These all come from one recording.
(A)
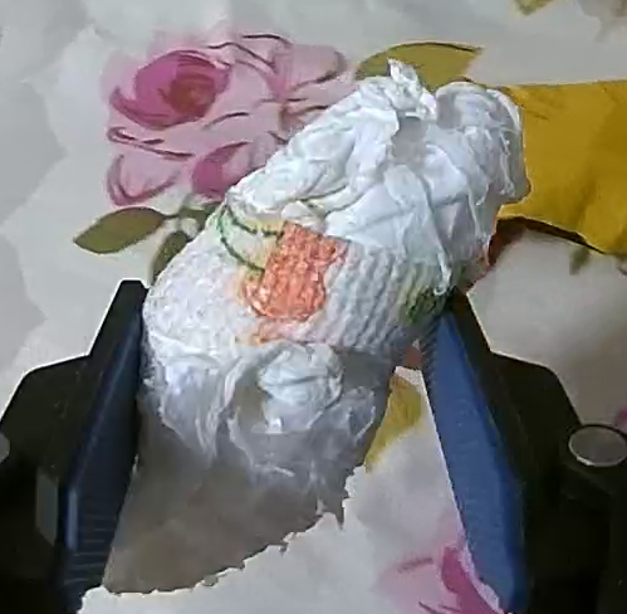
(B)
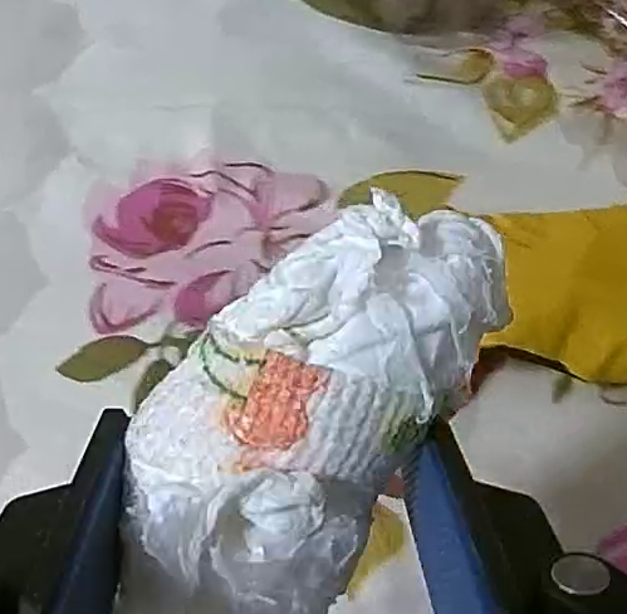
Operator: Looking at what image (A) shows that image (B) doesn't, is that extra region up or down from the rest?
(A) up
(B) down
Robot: B
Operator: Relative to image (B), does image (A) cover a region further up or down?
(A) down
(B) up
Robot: A
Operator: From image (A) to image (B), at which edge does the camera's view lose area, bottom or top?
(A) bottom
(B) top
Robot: A
